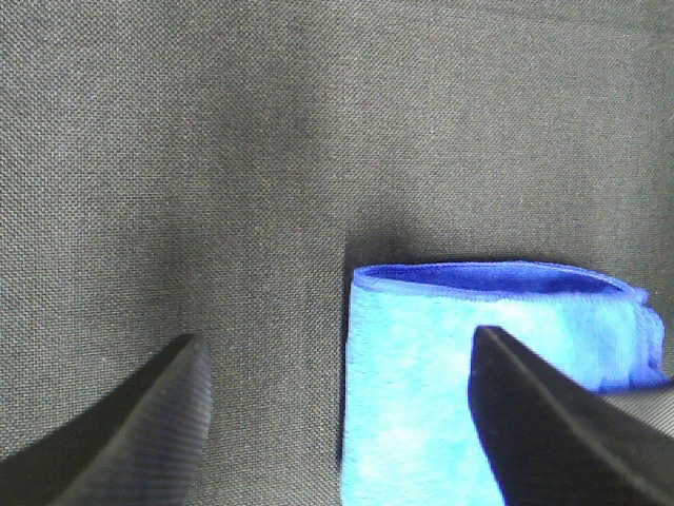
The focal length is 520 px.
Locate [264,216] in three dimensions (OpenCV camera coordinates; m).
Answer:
(-0.034, -0.006, 0.249)

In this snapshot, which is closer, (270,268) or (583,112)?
(270,268)

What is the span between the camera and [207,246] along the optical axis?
9.52 inches

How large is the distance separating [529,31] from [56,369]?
288 millimetres

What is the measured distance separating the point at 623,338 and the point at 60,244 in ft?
0.939

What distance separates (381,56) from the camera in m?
0.262

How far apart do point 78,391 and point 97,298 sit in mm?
41

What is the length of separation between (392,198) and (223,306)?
0.326ft

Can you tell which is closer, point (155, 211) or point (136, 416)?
point (136, 416)

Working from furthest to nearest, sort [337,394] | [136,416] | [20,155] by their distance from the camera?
[337,394] > [20,155] > [136,416]

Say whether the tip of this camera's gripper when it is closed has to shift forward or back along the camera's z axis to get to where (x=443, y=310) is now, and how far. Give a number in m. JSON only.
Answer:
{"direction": "forward", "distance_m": 0.123}

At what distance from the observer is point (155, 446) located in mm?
89

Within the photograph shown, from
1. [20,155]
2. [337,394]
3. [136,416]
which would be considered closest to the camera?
[136,416]

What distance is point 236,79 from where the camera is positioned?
24.3 cm

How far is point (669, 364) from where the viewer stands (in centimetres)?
31.8

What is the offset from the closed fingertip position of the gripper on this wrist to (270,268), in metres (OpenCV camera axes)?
(-0.031, -0.013, 0.129)

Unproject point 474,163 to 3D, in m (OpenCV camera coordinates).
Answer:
(0.075, -0.035, 0.279)

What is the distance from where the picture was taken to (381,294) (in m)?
0.238

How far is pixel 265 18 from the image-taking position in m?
0.246

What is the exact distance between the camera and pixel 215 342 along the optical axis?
244mm

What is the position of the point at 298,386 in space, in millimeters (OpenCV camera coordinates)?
(-18, 77, 256)

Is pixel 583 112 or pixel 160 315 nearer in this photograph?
pixel 160 315

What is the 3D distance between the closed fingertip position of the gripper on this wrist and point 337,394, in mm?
150

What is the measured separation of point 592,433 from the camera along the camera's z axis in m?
0.075

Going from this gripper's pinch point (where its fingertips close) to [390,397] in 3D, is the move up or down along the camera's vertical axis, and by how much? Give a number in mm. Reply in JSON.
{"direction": "down", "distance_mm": 46}

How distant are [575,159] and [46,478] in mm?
298

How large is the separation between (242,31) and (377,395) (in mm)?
181
